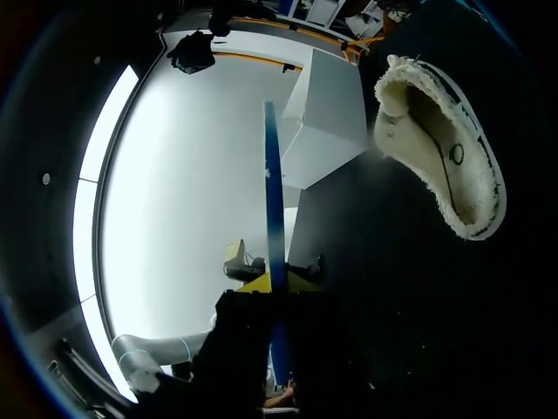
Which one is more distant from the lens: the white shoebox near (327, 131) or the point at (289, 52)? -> the point at (289, 52)
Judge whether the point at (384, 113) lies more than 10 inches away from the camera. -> no
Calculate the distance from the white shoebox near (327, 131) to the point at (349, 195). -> ~5.6 inches
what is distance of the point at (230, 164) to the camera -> ~56.6 inches
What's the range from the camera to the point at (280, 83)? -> ~57.1 inches
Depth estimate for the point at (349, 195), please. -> ~14.6 inches
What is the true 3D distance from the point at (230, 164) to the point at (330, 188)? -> ~45.5 inches
